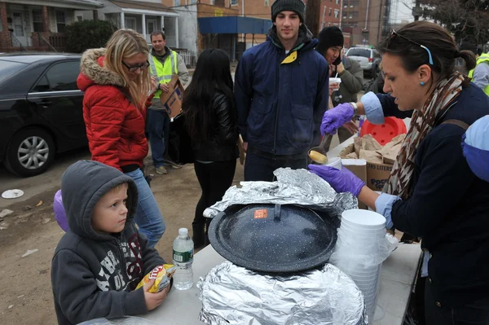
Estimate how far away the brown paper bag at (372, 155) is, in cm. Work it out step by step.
Opposite edges: (359, 155), (382, 157)
True size ≈ 22.1 cm
Size in pixels = sqrt((382 - 359)^2 + (157 - 155)^2) = 23 px
Focal length ≈ 370 px
Depth = focal length * true size / size in pixels = 370 * 22.1 / 23 = 355.5 cm
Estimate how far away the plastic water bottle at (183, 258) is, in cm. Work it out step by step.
Opposite edges: (182, 227), (182, 290)
True size ≈ 28.4 cm
Size in pixels = 290 - 227 = 63 px
Depth = focal length * true size / size in pixels = 370 * 28.4 / 63 = 166.8 cm
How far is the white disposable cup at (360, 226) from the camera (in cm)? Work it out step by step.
Opposite edges: (340, 225), (385, 228)
True size ≈ 16.9 cm
Size in pixels = sqrt((385 - 340)^2 + (228 - 225)^2) = 45 px
Depth = focal length * true size / size in pixels = 370 * 16.9 / 45 = 139.0 cm
